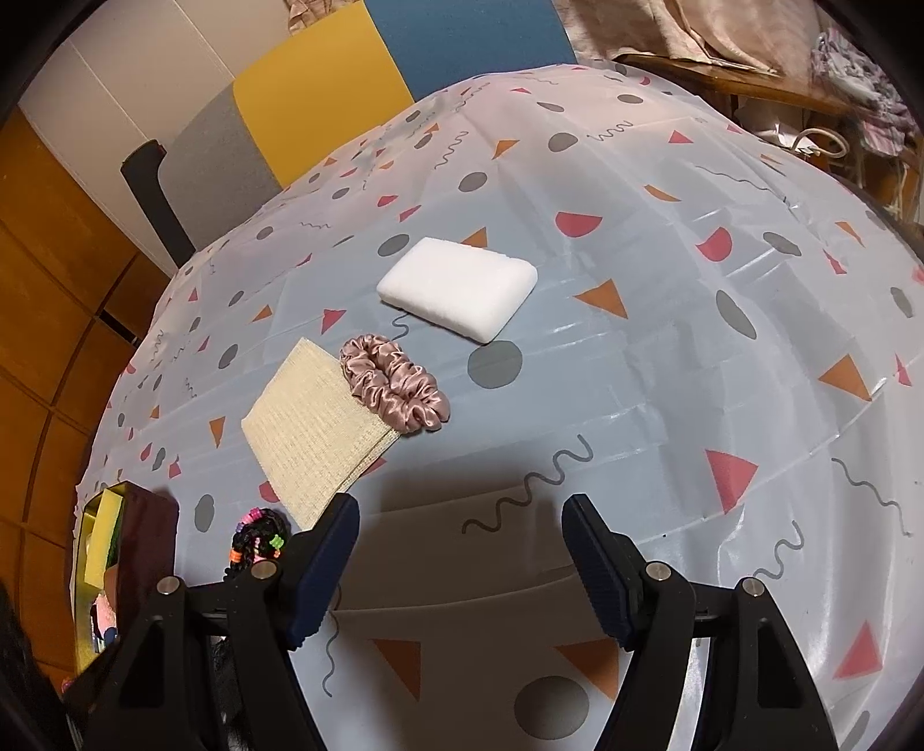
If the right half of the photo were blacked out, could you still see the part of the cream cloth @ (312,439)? yes
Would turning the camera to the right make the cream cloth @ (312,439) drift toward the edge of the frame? yes
